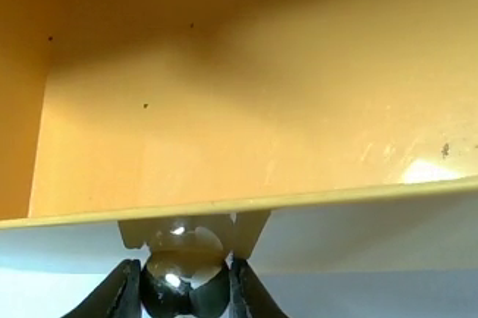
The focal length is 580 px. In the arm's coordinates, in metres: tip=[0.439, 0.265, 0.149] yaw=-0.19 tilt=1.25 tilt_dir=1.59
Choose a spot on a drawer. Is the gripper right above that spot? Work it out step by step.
Drawer: pixel (336, 60)
Spot straight below the gripper: (187, 276)
Gap right in the image ~ 0.035 m
Gap up in the image ~ 0.067 m
Image right, in the arm's axes = (cos(yaw), sin(yaw)) = (cos(-0.19), sin(-0.19)) = (0.982, -0.189)
Image up, in the arm's axes = (-sin(yaw), cos(yaw)) = (0.189, 0.982)
Move = gap right * image right + gap up * image up = 0.035 * (0.982, -0.189) + 0.067 * (0.189, 0.982) = (0.047, 0.059) m
Goal = tip + move = (0.439, 0.265) + (0.047, 0.059) = (0.486, 0.324) m
Length of the move = sqrt(0.047**2 + 0.059**2) = 0.075 m
Lined up (within 0.02 m)? 0.075 >= 0.02, so no
